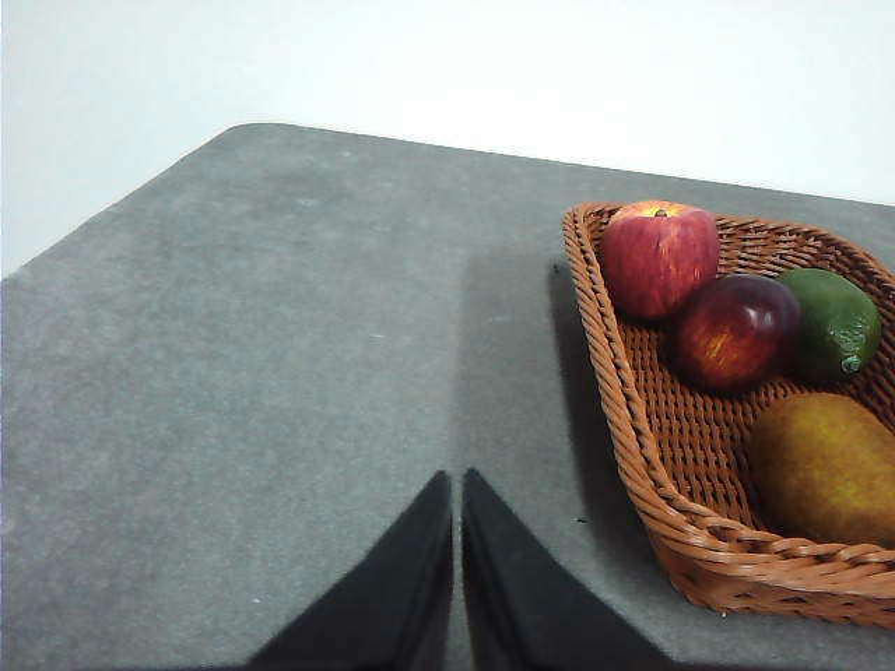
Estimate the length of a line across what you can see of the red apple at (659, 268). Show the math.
True span ~ 7.1 cm
Edge pixels: (659, 201), (659, 319)
Apparent span = 319 - 201 = 118 px
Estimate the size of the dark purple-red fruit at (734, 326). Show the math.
True span ~ 6.2 cm
Edge pixels: (726, 392), (742, 274)
Apparent span = sqrt((742 - 726)**2 + (392 - 274)**2) = 119 px
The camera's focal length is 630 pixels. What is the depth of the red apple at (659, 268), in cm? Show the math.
Distance from the camera = focal length * true span / apparent span = 630 * 7.1 / 118 = 37.9 cm
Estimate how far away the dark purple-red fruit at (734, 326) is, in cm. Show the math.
Distance from the camera = focal length * true span / apparent span = 630 * 6.2 / 119 = 32.8 cm
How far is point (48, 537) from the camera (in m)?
0.234
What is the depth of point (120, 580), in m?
0.223
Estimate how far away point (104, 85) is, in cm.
67.1
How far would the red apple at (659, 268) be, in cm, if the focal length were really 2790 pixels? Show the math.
Distance from the camera = focal length * true span / apparent span = 2790 * 7.1 / 118 = 167.9 cm
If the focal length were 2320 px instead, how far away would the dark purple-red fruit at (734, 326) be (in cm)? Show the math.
Distance from the camera = focal length * true span / apparent span = 2320 * 6.2 / 119 = 120.9 cm
